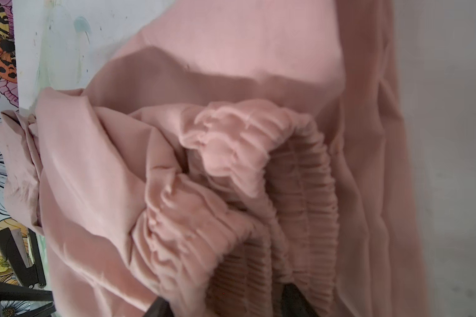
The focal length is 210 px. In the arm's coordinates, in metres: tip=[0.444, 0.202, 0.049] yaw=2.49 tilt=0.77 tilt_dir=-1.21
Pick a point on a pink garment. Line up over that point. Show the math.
Pink garment: at (175, 171)
Going straight down, the gripper lands at: (264, 265)
Offset right in the picture: about -0.010 m
Offset up in the picture: about 0.053 m
Picture right, in the arm's axes = (cos(yaw), sin(yaw)) = (cos(2.49), sin(2.49)) = (-0.795, 0.606)
Picture up, in the arm's axes = (-sin(yaw), cos(yaw)) = (-0.606, -0.795)
Move = offset right * picture right + offset up * picture up = -0.010 * (-0.795, 0.606) + 0.053 * (-0.606, -0.795) = (-0.024, -0.048) m
Target = tip + move = (0.444, 0.202) + (-0.024, -0.048) = (0.420, 0.154) m
Length of the move = sqrt((-0.024)^2 + (-0.048)^2) = 0.054 m
Lined up to begin with (within 0.02 m)? 0.054 >= 0.02, so no
